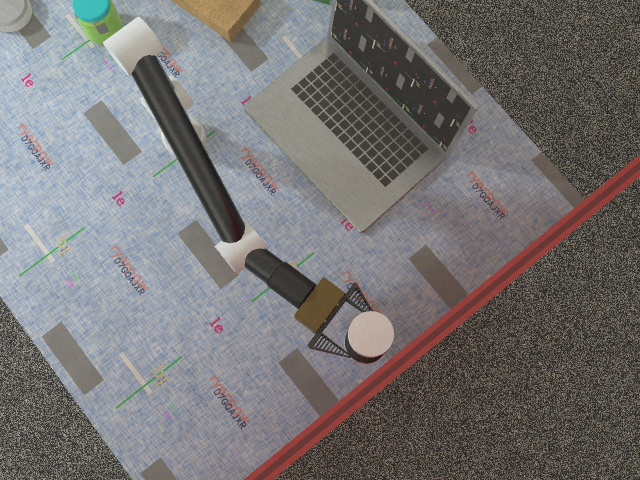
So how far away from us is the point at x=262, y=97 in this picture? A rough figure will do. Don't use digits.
one hundred fifty-one centimetres
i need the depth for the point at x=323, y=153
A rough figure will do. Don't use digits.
one hundred forty-nine centimetres
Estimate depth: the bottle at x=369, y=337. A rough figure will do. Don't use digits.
one hundred nineteen centimetres
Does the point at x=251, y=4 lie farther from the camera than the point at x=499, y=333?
no
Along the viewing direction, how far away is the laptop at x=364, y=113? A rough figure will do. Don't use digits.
one hundred fifty-one centimetres
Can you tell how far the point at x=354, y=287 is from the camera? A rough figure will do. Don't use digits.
one hundred twenty-eight centimetres
